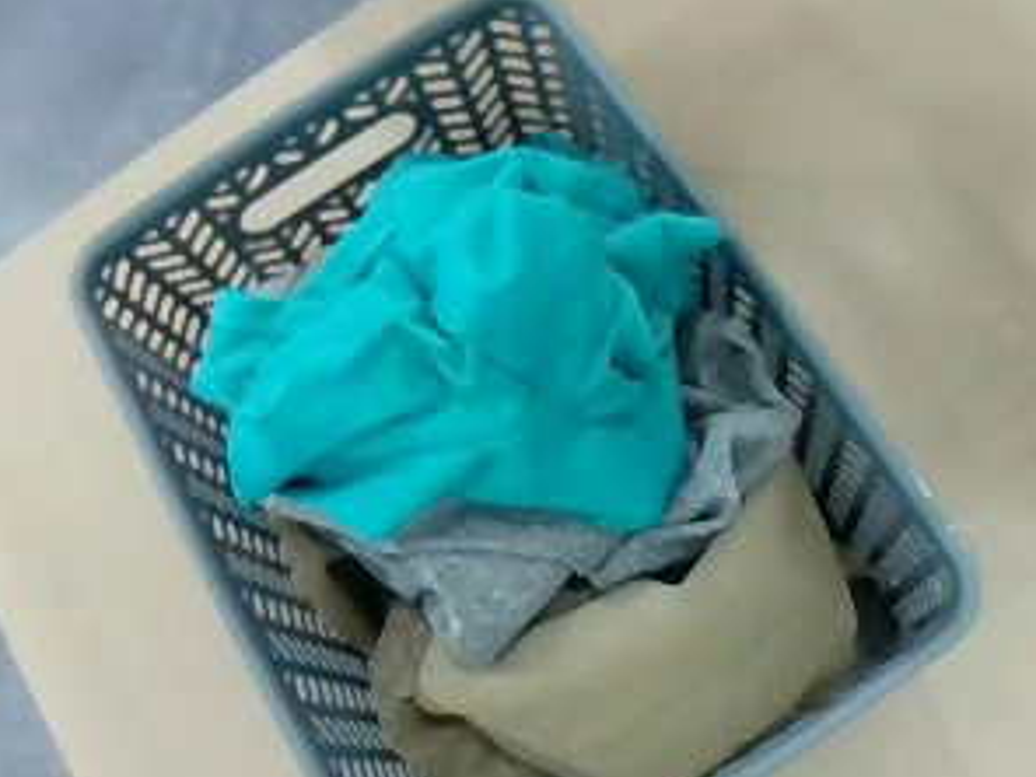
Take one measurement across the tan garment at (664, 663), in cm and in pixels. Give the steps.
Actual size: about 13.7 cm
Opposite edges: (504, 744), (841, 574)
Apparent size = sqrt((841 - 504)^2 + (744 - 574)^2) = 377 px
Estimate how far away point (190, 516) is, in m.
0.446
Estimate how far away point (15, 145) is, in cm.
173.4
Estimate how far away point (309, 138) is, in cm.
49.3
